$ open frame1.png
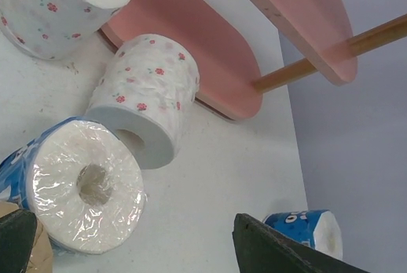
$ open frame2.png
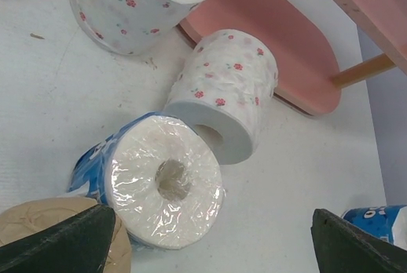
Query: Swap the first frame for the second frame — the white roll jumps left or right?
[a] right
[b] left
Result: a
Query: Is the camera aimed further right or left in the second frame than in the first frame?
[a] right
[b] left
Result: b
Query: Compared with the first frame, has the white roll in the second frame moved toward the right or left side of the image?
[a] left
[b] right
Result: b
